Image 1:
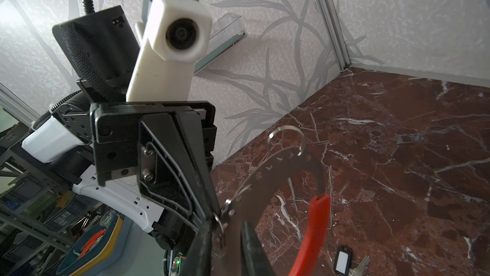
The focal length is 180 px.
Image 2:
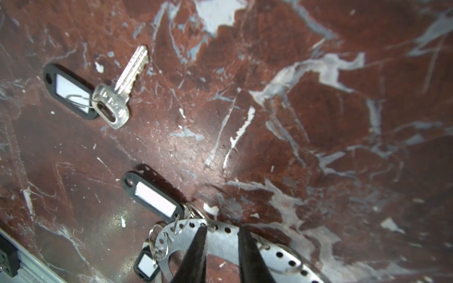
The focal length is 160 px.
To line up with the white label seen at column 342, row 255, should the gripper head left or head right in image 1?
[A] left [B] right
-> [B]
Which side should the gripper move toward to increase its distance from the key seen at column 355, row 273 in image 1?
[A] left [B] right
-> [A]
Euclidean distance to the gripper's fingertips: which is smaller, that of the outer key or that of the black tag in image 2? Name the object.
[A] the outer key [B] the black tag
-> [A]
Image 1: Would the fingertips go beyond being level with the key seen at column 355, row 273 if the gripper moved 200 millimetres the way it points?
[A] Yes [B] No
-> [A]
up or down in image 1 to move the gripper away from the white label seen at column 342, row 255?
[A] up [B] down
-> [A]
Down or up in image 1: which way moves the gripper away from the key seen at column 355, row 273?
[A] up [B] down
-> [A]
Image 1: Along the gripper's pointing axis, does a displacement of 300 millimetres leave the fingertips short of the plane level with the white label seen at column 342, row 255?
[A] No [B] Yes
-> [A]
